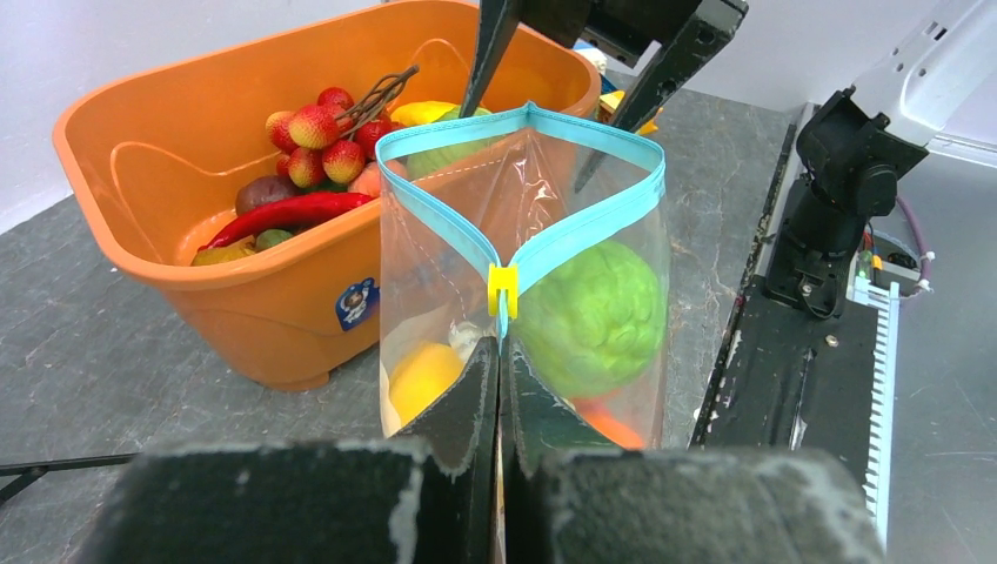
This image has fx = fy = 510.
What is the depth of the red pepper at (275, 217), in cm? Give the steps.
Actual size ≈ 13.4 cm
Edges: (222, 229), (370, 196)
Size in pixels = √((370 − 222)² + (229 − 196)²) = 152 px
Depth = focal length × actual size / size in pixels = 510 × 13.4 / 152 = 45.0 cm
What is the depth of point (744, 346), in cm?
44.5
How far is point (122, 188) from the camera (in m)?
0.412
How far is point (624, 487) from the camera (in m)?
0.032
